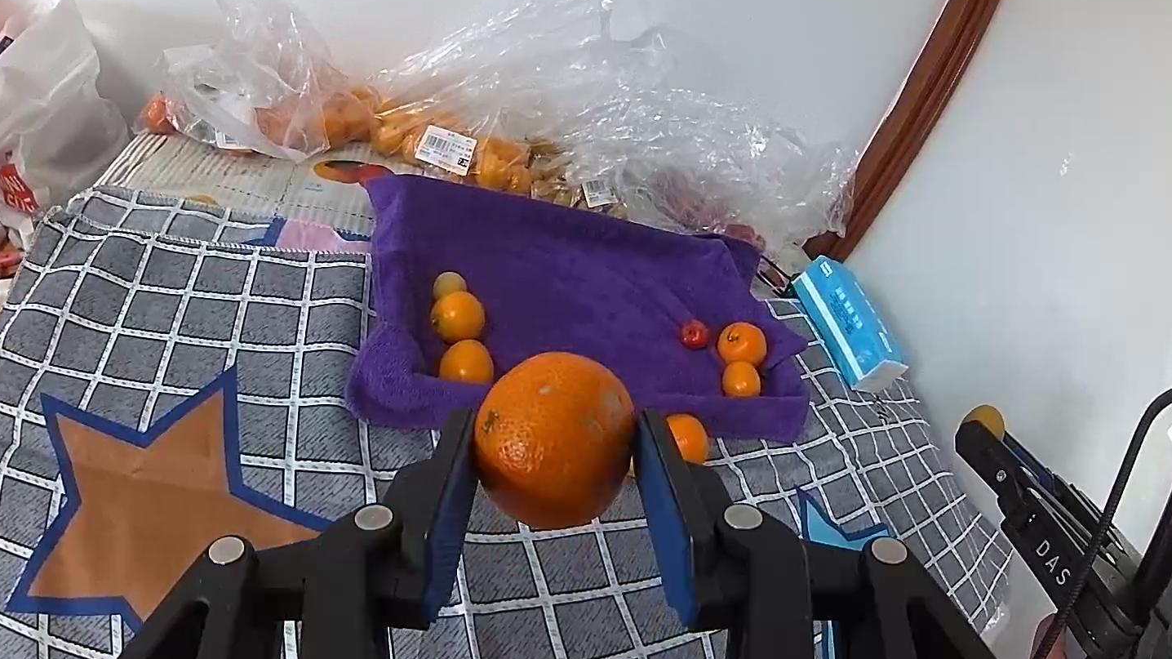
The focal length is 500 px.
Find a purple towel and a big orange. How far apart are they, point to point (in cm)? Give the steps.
Purple towel: at (580, 282), depth ≈ 42.2 cm
Big orange: at (553, 425), depth ≈ 9.8 cm
Difference in the image plane ≈ 4.2 cm
Depth difference = 42.2 - 9.8 = 32.4 cm
Total distance = sqrt(difference in the image plane^2 + depth difference^2) = sqrt(4.2^2 + 32.4^2) = 32.7 cm
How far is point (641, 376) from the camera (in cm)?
36.5
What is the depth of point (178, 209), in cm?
29.3
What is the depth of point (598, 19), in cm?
40.9
